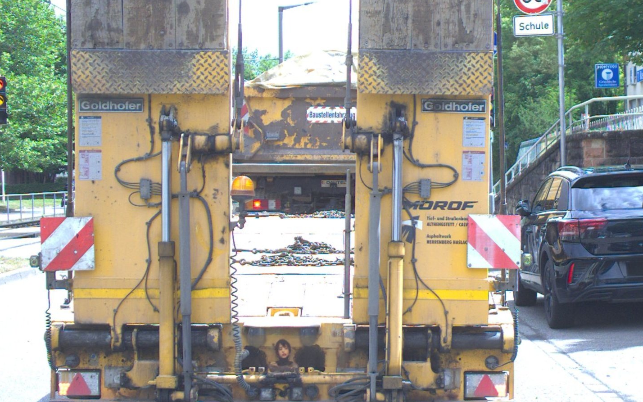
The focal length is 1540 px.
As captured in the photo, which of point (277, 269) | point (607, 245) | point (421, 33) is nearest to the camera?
point (421, 33)

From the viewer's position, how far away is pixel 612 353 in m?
13.0

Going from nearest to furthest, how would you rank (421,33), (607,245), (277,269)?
(421,33) < (277,269) < (607,245)

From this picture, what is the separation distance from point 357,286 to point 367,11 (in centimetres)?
190

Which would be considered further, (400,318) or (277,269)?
(277,269)

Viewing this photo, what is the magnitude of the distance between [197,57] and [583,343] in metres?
6.93

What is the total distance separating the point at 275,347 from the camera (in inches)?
335

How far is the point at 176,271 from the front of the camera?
8159 mm

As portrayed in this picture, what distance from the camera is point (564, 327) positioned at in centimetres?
1493

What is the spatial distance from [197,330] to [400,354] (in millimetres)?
1092

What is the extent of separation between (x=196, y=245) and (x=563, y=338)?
22.8ft

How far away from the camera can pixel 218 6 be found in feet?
26.5

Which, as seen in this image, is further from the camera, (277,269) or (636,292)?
(636,292)

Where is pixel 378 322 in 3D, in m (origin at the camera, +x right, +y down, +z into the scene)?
(0.30, 0.64, 8.23)

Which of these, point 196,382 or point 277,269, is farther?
point 277,269

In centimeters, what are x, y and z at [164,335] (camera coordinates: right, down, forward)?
(-82, 70, 813)

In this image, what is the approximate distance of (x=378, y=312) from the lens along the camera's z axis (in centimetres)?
810

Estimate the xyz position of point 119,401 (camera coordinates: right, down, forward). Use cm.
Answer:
(-110, 109, 846)

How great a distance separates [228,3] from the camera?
806 centimetres

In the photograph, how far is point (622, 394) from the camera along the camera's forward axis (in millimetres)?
10644

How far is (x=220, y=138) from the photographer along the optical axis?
8.25 m

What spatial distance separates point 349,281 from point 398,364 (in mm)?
1540

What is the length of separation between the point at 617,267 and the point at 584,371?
2799 mm
